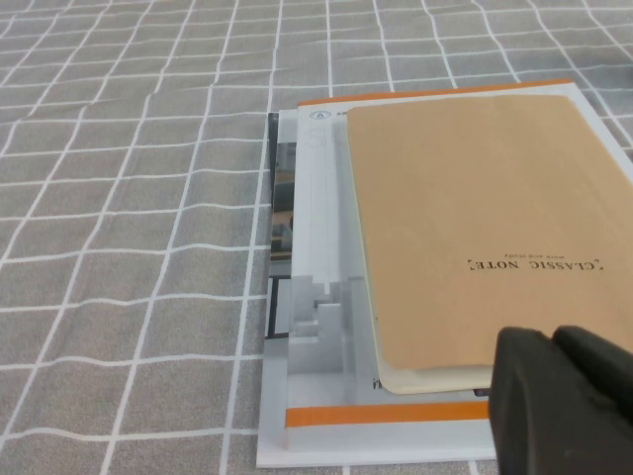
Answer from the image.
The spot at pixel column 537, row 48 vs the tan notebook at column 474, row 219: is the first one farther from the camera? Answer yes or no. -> yes
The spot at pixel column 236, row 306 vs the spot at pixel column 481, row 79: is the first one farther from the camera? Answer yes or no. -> no
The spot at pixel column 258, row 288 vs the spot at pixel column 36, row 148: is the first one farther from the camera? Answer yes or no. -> no
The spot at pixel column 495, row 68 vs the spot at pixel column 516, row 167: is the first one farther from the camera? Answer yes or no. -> yes
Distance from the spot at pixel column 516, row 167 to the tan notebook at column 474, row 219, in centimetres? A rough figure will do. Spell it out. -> five centimetres
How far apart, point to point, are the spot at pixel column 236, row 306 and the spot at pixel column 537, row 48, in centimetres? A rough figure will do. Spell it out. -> thirty-five centimetres
